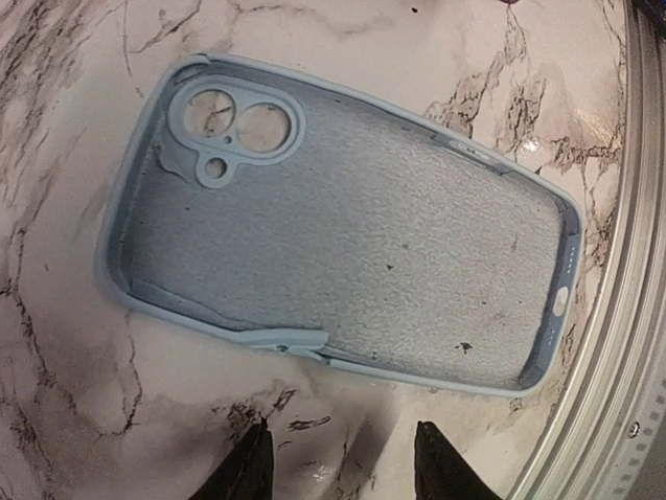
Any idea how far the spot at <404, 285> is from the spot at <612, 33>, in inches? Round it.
Approximately 8 in.
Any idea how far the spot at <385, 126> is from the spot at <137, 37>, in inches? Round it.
Approximately 4 in.
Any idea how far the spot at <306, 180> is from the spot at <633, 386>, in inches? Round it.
Approximately 8 in.
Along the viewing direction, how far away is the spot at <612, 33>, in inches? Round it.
The spot at <612, 33> sits about 5 in away.
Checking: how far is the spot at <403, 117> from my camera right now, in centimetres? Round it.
Maybe 11 cm.
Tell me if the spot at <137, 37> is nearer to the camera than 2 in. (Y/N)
N
